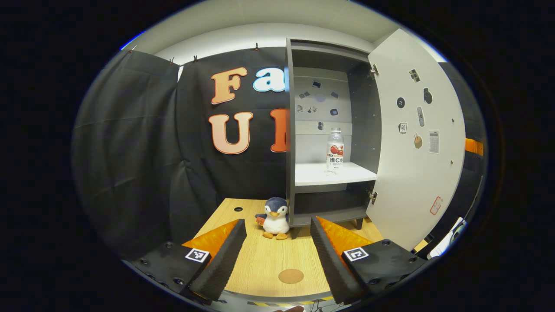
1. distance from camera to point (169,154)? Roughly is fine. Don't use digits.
seven hundred seventy-one millimetres
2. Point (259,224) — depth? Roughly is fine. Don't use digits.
six hundred eighteen millimetres
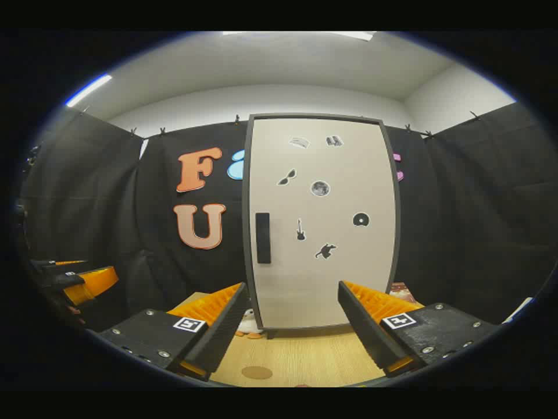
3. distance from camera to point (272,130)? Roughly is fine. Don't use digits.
four hundred three millimetres
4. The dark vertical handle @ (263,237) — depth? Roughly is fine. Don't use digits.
three hundred eighty-nine millimetres
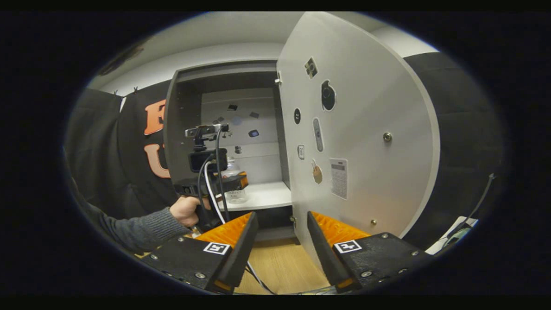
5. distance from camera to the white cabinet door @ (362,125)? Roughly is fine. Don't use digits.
one hundred eighteen millimetres
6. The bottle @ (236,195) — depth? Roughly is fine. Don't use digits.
five hundred thirty-eight millimetres
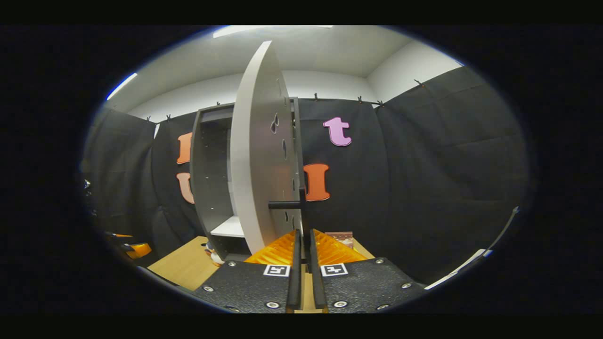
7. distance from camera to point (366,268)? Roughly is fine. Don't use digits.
sixty-three millimetres
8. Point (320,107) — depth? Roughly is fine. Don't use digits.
one thousand six millimetres
